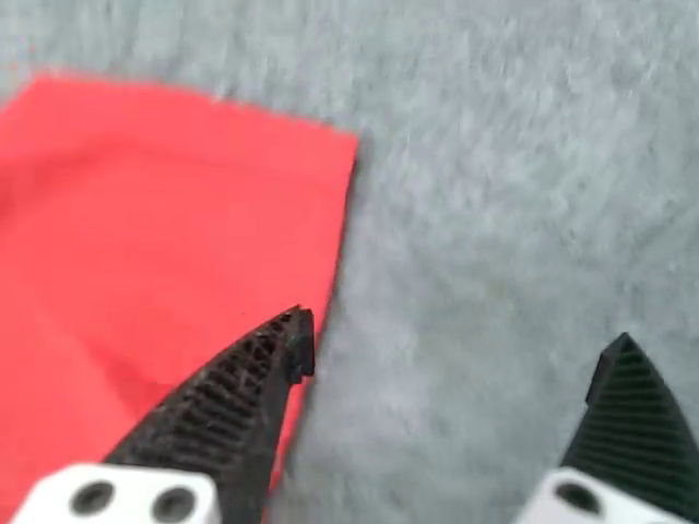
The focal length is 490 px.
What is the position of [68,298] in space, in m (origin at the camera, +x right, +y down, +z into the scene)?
(-0.100, 0.015, 0.181)

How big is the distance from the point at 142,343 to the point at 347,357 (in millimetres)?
75

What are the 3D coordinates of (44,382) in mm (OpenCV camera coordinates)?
(-110, 46, 183)

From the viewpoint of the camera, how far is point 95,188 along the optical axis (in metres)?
0.17

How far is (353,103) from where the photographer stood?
0.542 ft

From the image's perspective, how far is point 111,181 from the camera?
17.0cm

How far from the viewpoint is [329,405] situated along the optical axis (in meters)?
0.18

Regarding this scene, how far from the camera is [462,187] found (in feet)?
0.55

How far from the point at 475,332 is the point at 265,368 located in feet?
0.30

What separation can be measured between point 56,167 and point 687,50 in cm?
21.0

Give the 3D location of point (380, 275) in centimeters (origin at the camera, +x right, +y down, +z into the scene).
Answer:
(1.3, 0.7, 17.5)

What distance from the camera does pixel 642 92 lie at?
16.0cm

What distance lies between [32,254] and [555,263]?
18.5 cm

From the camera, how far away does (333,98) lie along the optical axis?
0.17m

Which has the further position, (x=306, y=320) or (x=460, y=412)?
(x=460, y=412)

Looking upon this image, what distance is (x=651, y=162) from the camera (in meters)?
0.16

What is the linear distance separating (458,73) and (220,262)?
4.03 inches

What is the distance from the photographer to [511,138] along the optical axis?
165 millimetres

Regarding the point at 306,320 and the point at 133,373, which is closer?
the point at 306,320

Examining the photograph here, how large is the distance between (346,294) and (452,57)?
87mm
